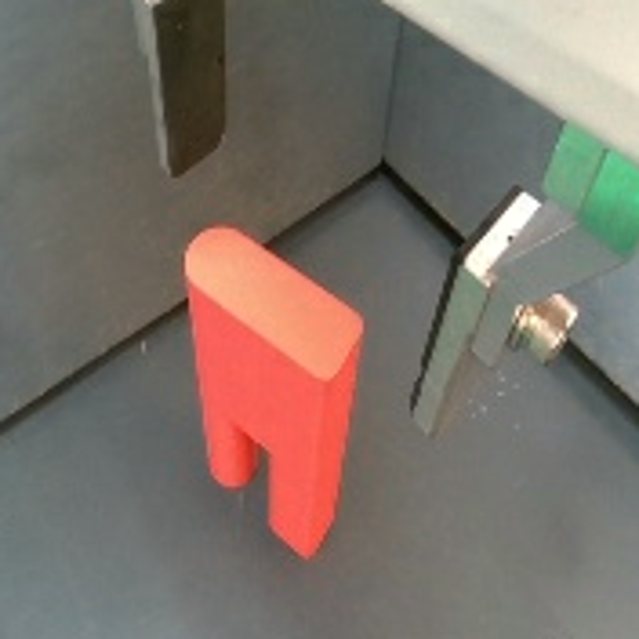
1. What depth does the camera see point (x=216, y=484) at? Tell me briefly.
Looks like 10.3in.
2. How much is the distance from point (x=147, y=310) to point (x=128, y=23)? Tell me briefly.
Looks like 4.3in.
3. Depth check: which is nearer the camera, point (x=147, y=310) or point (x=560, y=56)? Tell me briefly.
It looks like point (x=560, y=56) is nearer.
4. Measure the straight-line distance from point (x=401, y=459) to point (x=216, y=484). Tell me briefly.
Best guess: 3.5in.
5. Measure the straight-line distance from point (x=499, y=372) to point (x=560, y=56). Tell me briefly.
Estimated: 9.9in.
